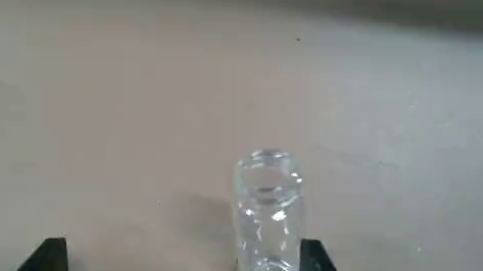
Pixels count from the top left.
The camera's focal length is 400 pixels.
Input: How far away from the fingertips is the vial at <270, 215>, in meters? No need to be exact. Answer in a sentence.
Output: Right now, the vial at <270, 215> is 0.06 meters from the gripper tips.
